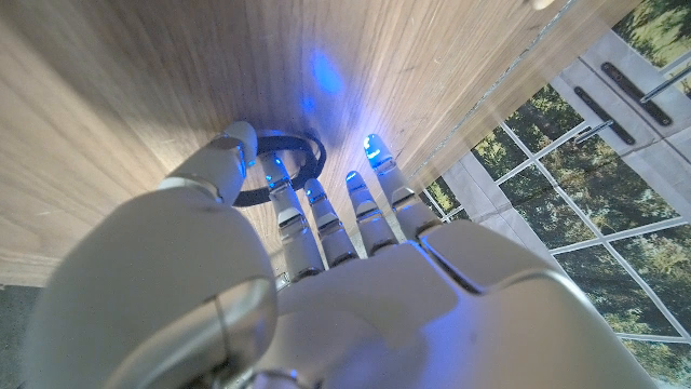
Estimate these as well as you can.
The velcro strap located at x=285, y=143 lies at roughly 15.6 centimetres from the camera.
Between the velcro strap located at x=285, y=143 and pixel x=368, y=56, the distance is 6.9 centimetres.
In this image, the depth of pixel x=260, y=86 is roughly 11.9 centimetres.
